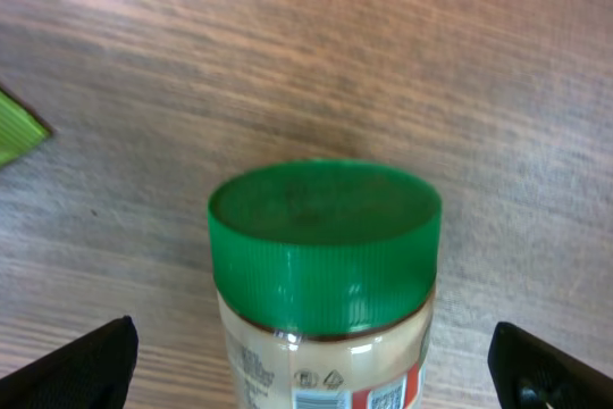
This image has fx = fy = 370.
- How far away from the viewer does the green lid at <310, 260> sit?
(a) 2.2 centimeters
(b) 1.2 centimeters
(c) 4.3 centimeters
(d) 8.1 centimeters
- d
- In the gripper's own frame, what is the left/right and up/down move toward the green lid at <310, 260>?
(a) left: 0.0 centimeters / up: 2.6 centimeters
(b) left: 0.0 centimeters / down: 2.6 centimeters
- a
